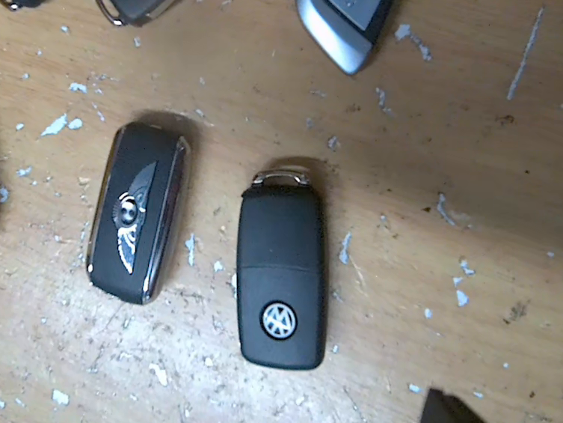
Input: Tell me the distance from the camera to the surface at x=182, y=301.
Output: Around 21.4 cm
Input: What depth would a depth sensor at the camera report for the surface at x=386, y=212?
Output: Around 20.3 cm
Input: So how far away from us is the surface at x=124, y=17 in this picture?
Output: Around 19.0 cm
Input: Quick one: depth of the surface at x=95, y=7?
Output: Around 20.2 cm
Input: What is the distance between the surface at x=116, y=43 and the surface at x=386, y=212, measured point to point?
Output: Around 12.9 cm
